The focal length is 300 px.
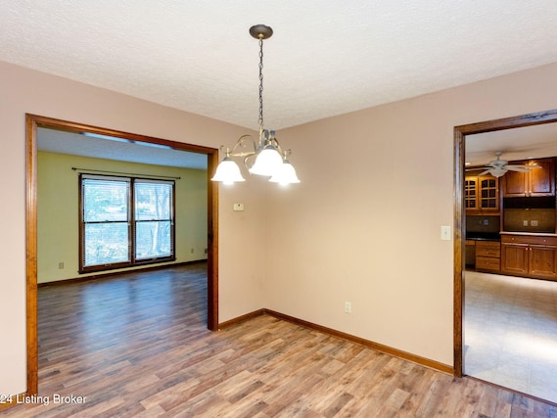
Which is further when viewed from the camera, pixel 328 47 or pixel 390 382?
pixel 390 382

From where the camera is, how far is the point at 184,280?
6164mm

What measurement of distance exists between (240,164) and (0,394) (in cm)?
293

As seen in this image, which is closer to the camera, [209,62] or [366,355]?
[209,62]

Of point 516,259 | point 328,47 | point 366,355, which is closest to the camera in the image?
point 328,47

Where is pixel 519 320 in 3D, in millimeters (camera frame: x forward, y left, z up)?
(3763, -3106, -1438)

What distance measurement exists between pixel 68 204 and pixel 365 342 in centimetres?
592

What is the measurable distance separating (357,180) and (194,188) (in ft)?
18.8

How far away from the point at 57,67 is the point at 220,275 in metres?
2.49

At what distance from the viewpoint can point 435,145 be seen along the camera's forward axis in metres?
2.68

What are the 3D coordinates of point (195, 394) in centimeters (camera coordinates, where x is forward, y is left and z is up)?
(237, 64, -145)

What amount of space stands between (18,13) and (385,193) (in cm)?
294

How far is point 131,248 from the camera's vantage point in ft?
22.4

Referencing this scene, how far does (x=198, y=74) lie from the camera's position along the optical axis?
2.41 meters

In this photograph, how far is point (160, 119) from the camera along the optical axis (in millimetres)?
3084

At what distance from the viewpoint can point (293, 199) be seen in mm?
3841

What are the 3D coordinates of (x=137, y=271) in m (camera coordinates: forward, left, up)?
(6.87, 3.14, -1.40)

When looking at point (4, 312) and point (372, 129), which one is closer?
point (4, 312)

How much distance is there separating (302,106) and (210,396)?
8.96ft

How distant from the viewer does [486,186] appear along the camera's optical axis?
6.76 meters

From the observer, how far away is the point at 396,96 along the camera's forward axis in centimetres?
279

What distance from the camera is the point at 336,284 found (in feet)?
11.2

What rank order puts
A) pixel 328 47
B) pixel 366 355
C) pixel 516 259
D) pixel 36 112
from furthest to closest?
pixel 516 259 > pixel 366 355 > pixel 36 112 > pixel 328 47
